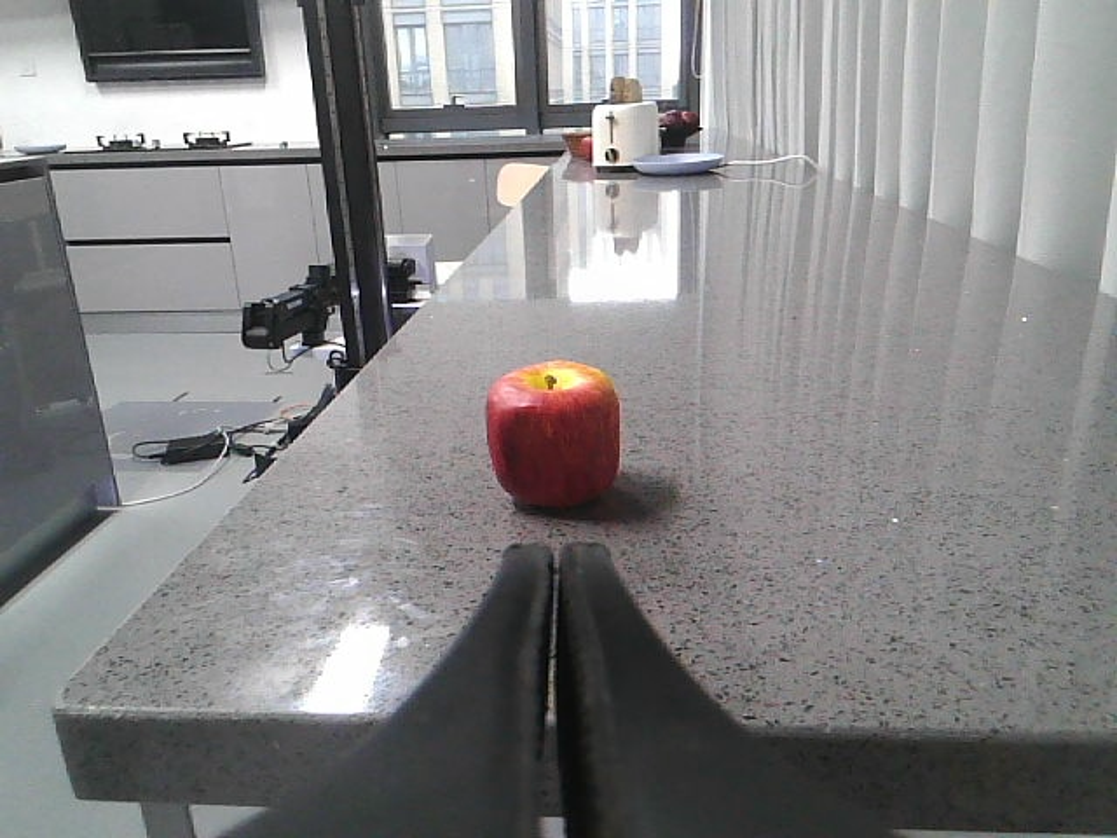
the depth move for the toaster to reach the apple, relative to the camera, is closer
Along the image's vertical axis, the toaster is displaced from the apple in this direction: up.
